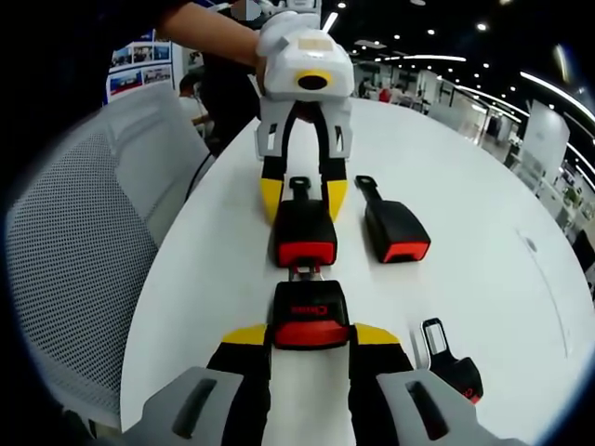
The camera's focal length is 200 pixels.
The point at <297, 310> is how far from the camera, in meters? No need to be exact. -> I'd estimate 0.11 m.
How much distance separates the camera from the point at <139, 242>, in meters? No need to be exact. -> I'd say 0.23 m.
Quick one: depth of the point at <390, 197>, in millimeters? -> Looks like 258 mm.
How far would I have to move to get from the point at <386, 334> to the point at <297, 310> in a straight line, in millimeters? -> About 55 mm.
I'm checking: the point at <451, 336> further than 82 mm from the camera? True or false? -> true
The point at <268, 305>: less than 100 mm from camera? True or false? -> false
